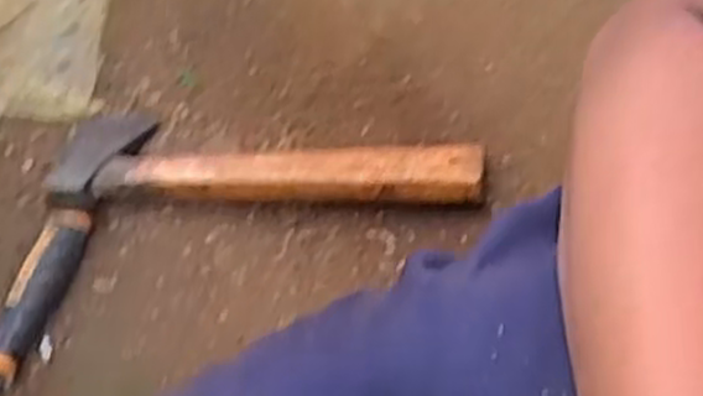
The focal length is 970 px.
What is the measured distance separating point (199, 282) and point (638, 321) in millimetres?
525

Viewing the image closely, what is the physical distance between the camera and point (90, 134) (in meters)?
0.787

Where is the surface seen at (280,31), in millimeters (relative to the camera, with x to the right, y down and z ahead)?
(-60, -141, 822)

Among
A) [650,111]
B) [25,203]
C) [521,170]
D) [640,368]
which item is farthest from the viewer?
[25,203]

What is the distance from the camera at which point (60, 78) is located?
84.7 centimetres

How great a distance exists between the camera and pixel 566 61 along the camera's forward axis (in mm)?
730

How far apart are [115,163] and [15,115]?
0.150 meters

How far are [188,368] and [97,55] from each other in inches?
11.68

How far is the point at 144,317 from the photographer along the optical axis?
0.737 meters

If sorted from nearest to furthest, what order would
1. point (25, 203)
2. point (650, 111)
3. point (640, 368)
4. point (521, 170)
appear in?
point (640, 368), point (650, 111), point (521, 170), point (25, 203)

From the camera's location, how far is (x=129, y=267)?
29.62 inches

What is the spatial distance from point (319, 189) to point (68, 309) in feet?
0.676

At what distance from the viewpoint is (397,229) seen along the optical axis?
0.740 metres

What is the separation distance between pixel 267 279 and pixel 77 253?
144 millimetres

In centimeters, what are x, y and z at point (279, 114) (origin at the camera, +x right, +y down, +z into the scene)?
(-5.9, -6.9, 79.9)

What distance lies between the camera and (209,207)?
756 mm

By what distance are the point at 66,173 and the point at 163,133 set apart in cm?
9.0

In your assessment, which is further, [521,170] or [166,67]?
[166,67]

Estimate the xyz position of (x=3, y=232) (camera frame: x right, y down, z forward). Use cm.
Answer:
(-27.2, 2.6, 78.4)

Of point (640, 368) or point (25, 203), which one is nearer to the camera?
point (640, 368)

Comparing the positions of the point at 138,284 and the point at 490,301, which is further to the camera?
the point at 138,284

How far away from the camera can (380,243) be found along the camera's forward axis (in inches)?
28.96

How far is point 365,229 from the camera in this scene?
74.1 centimetres
